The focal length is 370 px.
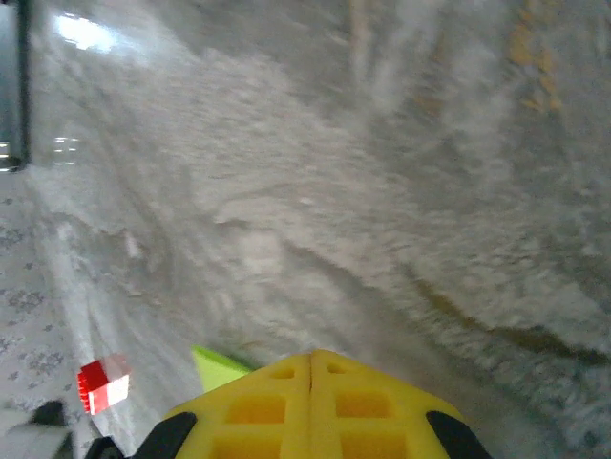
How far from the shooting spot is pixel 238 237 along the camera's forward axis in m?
0.130

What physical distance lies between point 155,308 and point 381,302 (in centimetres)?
17.1

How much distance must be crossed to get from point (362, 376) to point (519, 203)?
0.045 m

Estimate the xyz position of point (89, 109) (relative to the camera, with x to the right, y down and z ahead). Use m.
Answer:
(-0.128, -0.071, 0.218)

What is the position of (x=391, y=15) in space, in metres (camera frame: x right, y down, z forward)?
(0.016, -0.040, 0.070)

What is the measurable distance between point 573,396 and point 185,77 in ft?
0.450

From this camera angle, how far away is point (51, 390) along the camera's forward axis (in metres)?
0.656

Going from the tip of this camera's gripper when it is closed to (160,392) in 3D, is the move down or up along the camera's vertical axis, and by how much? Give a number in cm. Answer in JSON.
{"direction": "down", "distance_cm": 7.8}

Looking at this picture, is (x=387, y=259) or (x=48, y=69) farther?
(x=48, y=69)

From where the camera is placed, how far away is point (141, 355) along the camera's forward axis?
27.2cm

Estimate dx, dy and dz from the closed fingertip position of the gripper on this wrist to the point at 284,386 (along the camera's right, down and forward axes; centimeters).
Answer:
(-0.5, -0.5, -2.0)

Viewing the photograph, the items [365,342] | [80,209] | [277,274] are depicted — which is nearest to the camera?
[365,342]

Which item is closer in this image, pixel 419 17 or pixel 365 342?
pixel 419 17

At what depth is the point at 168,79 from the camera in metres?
0.139

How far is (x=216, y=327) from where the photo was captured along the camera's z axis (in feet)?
0.537

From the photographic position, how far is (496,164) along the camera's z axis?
63mm

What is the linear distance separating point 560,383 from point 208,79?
120 mm

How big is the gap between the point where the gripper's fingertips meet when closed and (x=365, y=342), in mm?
16

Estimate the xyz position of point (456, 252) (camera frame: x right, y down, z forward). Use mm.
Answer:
(29, 4, 73)

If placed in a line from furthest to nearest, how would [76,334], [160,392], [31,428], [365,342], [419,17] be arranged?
[76,334], [160,392], [31,428], [365,342], [419,17]

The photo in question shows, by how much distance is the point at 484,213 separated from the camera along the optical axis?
0.067 m

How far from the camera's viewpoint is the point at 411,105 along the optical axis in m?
0.072

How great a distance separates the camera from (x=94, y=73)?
0.196 m

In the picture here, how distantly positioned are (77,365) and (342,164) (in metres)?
0.660

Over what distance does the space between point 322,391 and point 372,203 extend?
0.041 meters

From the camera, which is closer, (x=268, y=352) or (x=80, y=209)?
(x=268, y=352)

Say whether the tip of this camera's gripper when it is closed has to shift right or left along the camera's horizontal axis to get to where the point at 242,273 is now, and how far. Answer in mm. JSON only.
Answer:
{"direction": "left", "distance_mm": 24}
